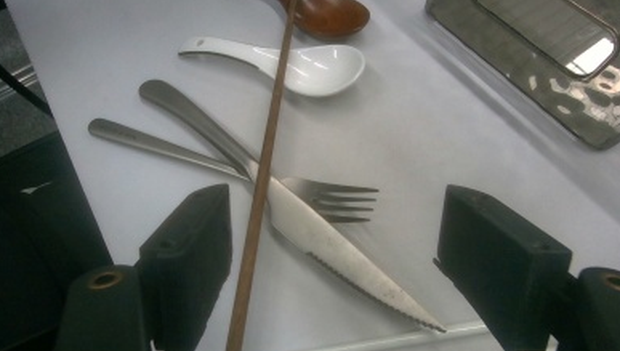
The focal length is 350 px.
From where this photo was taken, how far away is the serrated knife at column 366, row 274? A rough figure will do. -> approximately 7 inches
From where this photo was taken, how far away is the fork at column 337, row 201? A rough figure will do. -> approximately 8 inches
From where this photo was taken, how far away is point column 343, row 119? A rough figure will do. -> approximately 9 inches
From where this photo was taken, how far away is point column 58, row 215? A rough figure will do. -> approximately 10 inches
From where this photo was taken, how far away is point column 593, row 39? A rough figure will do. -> approximately 7 inches
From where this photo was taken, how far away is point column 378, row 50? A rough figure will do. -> approximately 10 inches
